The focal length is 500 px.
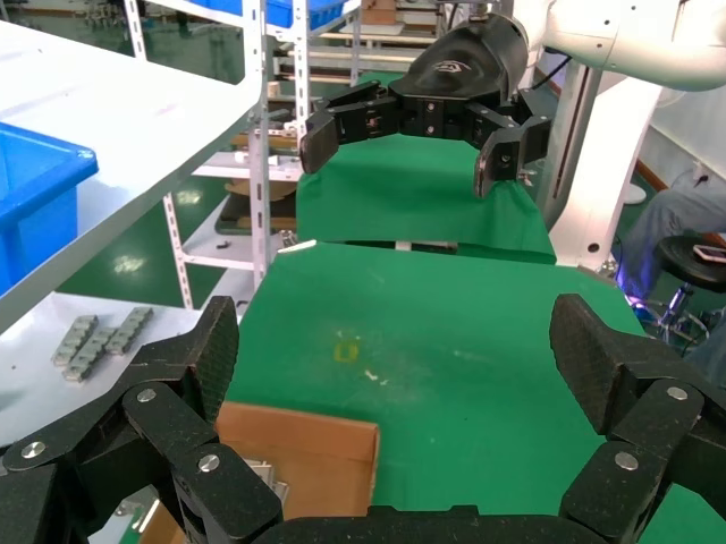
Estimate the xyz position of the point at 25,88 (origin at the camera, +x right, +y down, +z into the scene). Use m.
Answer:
(-0.395, -0.215, 0.573)

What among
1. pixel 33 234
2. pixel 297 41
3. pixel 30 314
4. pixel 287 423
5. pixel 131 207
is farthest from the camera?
pixel 297 41

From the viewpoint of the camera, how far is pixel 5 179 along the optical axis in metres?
0.36

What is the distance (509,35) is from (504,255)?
1105 mm

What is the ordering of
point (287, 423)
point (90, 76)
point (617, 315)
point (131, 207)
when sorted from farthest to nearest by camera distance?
1. point (617, 315)
2. point (90, 76)
3. point (287, 423)
4. point (131, 207)

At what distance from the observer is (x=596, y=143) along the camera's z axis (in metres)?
1.72

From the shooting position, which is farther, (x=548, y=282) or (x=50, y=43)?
(x=548, y=282)

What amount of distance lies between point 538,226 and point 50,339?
1.15m

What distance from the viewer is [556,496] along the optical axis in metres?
0.50

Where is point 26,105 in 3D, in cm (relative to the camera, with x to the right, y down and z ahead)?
(-37.1, -18.4, 53.9)

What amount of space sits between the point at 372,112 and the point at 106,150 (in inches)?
11.89

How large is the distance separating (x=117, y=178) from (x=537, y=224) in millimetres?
1127

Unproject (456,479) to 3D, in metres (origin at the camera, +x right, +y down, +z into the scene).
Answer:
(0.098, 0.219, 0.515)

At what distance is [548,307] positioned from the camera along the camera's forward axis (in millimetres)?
780

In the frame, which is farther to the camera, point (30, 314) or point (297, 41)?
point (297, 41)

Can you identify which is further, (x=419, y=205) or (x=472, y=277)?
(x=419, y=205)

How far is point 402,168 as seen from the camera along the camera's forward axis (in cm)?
131.1

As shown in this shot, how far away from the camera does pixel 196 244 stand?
1767mm

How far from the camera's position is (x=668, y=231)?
77.91 inches

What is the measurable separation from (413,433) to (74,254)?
0.39 m

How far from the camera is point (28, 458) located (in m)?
0.09

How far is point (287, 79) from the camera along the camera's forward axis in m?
2.17

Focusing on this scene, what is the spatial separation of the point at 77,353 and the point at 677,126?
11.782 feet
